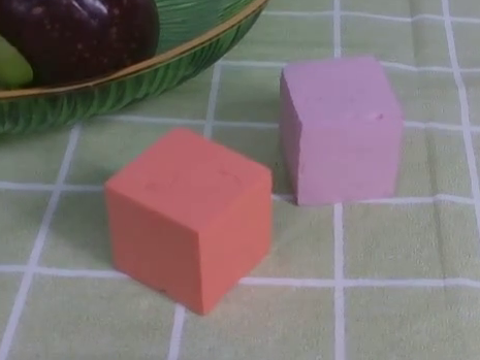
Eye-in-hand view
I'm wondering whether the purple cube is less wide than 9.5 cm. True or false?
Answer: true
